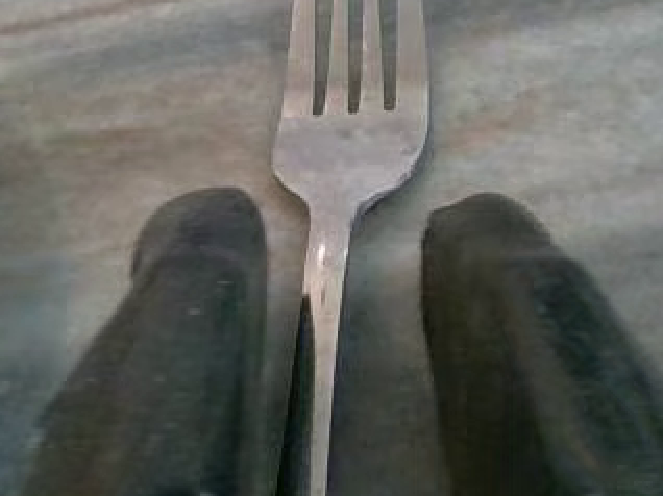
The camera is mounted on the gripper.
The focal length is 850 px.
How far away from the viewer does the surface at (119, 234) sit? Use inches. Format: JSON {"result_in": 4.8}
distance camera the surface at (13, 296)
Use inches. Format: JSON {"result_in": 4.7}
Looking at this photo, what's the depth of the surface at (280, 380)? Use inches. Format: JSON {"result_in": 4.1}
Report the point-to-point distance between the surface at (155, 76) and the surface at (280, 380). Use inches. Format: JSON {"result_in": 2.7}
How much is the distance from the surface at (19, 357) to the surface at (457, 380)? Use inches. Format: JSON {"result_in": 2.3}
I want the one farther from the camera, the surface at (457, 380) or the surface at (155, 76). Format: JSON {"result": "surface at (155, 76)"}
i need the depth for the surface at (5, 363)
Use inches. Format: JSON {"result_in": 4.4}
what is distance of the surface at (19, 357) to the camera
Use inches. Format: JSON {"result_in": 4.4}
